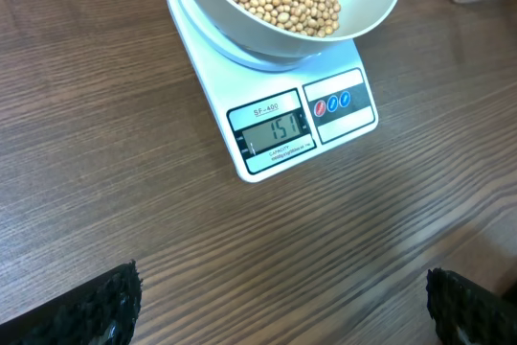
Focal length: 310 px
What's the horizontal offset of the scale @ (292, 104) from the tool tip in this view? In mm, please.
right by 1
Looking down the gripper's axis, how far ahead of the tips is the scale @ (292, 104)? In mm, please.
194
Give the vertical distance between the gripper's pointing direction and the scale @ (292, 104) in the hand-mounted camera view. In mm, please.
up by 7
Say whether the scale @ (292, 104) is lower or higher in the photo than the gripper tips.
higher
